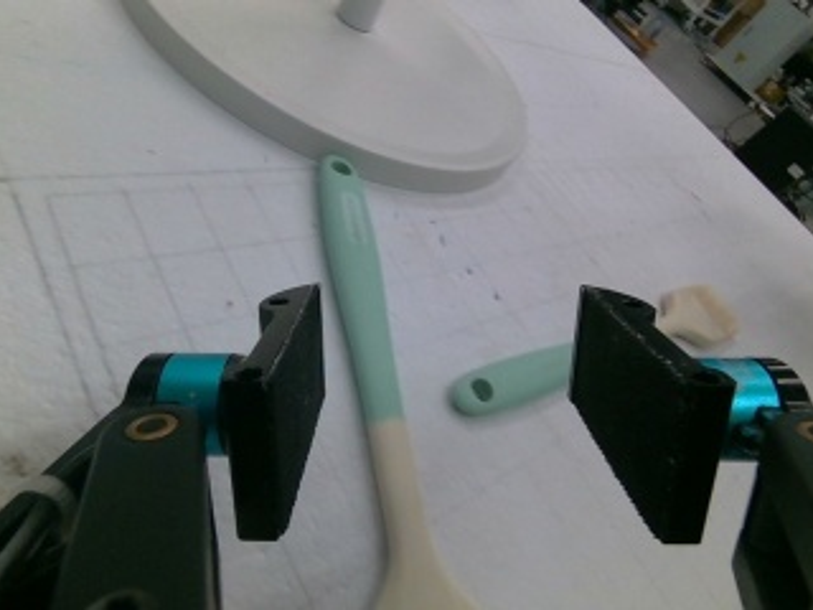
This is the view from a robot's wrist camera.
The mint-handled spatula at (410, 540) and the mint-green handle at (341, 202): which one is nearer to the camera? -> the mint-handled spatula
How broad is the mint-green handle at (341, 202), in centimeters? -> 1.5 centimeters
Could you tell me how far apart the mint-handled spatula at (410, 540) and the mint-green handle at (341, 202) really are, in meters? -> 0.109 meters
